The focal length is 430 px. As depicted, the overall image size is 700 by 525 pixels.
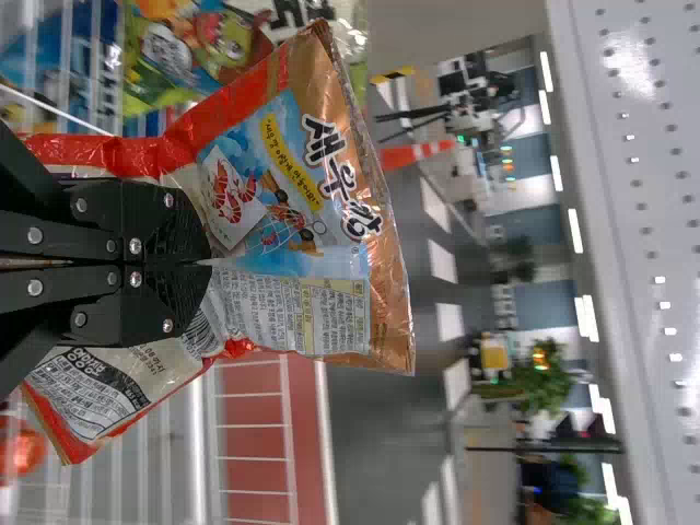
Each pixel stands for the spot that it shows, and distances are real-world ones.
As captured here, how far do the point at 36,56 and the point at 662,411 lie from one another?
0.586 m

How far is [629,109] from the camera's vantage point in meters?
0.288

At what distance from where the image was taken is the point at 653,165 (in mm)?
278

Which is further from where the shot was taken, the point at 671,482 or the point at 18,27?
the point at 18,27

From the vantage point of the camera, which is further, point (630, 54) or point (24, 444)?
point (24, 444)

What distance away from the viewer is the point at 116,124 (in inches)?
16.34

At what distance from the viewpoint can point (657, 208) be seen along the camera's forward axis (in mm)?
273

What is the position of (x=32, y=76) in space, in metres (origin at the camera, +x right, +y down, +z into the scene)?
(-0.305, -0.174, 0.404)

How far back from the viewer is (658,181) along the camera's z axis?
275 mm

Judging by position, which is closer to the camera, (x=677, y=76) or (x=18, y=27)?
(x=677, y=76)

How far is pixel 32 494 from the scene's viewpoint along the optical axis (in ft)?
1.296

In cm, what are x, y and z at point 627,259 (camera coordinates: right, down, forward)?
(17.6, 0.0, 27.6)

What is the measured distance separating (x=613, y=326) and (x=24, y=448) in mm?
488

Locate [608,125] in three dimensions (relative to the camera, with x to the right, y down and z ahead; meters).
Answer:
(0.173, -0.092, 0.291)

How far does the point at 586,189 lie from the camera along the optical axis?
0.952 ft

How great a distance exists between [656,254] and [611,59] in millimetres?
139

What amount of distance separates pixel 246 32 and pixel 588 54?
262mm

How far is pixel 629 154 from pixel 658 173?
2.1cm

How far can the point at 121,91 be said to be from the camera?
0.369 metres

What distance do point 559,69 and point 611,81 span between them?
36mm

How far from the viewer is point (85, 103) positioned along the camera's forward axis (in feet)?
1.347
